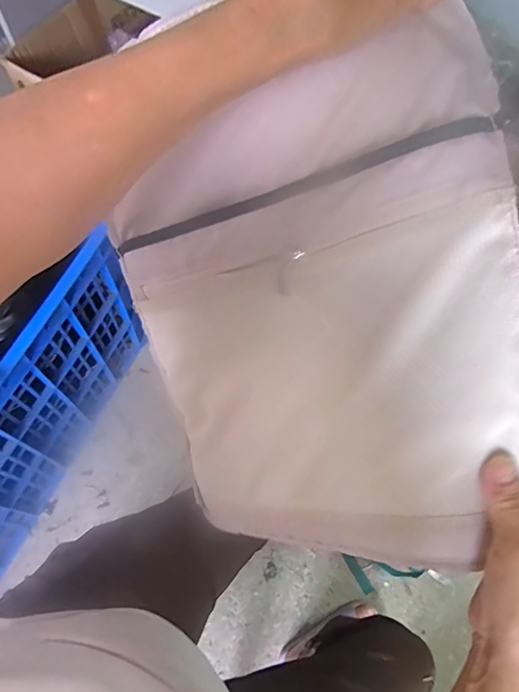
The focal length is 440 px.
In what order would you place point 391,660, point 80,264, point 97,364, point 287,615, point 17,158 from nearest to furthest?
point 17,158 → point 391,660 → point 80,264 → point 287,615 → point 97,364

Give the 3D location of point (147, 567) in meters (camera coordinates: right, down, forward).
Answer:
(-0.140, 0.281, 0.536)

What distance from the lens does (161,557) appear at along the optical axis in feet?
1.792

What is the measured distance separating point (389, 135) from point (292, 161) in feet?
0.191

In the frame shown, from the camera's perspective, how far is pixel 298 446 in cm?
31.8

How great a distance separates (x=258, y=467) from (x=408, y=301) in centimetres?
17.0

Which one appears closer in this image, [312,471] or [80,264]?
[312,471]

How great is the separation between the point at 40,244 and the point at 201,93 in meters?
0.108

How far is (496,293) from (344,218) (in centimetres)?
10.3

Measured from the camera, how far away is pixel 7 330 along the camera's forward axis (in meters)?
0.713

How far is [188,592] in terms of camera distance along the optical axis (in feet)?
1.756

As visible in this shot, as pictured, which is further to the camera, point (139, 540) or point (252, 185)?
point (139, 540)

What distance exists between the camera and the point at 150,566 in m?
0.537

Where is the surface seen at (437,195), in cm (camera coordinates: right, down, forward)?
(10.7, -8.9, 26.9)

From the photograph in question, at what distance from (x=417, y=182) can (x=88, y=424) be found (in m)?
0.987

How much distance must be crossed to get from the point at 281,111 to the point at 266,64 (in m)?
0.049

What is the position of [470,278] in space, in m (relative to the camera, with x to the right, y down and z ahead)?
(0.125, -0.039, 0.261)

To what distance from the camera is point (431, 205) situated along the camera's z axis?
0.271m

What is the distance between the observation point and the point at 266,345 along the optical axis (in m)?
0.329

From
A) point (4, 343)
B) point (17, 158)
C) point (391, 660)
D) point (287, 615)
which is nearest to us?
point (17, 158)

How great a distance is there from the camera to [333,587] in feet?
3.083

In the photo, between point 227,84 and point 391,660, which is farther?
point 391,660

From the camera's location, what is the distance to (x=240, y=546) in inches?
22.55
